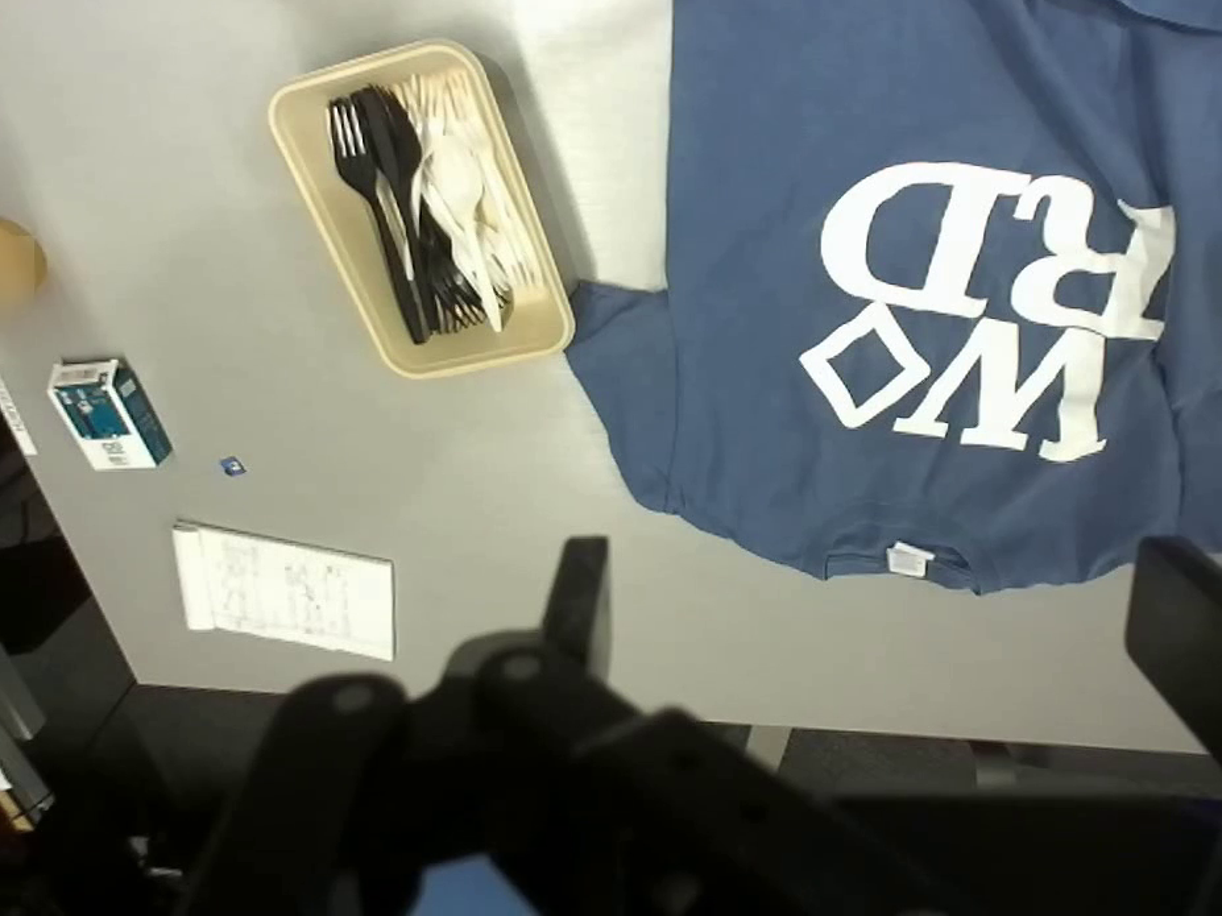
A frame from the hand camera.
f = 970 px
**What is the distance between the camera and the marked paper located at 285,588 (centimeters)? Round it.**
Depth: 95cm.

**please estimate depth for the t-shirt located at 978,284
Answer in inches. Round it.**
I'd estimate 27in.

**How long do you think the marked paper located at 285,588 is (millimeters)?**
Around 217mm long.

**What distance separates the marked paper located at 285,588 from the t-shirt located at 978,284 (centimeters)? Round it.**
Close to 70cm.

